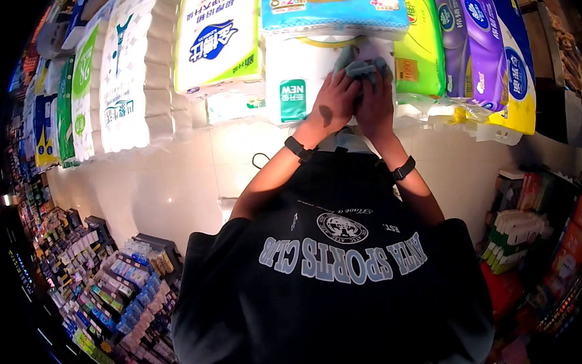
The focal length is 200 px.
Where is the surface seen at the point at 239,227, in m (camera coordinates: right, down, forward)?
(-0.093, 0.080, 0.350)

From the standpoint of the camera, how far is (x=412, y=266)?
0.218 metres

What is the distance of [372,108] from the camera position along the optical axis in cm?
38.5

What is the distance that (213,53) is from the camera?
1.332 feet

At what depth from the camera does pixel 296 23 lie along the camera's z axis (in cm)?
31.9

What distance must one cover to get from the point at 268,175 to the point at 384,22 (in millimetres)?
406

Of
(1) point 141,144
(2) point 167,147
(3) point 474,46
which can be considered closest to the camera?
(3) point 474,46

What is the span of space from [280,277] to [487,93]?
54.5 centimetres

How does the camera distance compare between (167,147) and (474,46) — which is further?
(167,147)

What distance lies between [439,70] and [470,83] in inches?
4.87

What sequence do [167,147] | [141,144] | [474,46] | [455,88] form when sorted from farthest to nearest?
1. [167,147]
2. [141,144]
3. [455,88]
4. [474,46]

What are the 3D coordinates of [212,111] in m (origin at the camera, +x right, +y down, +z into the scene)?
(-0.368, -0.319, 0.858)

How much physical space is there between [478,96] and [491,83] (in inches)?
2.43

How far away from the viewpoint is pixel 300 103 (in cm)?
44.8

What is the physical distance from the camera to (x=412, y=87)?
0.409 meters

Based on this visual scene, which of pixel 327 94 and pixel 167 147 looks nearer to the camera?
pixel 327 94

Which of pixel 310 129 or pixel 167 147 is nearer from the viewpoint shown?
pixel 310 129

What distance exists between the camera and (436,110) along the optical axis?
2.051 feet

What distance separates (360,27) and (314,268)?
1.435 feet

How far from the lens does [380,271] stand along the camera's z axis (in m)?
0.207

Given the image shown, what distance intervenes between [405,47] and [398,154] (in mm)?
289

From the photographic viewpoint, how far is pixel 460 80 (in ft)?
1.010

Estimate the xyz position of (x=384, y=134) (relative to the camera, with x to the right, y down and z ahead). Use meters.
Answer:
(0.197, -0.102, 0.391)
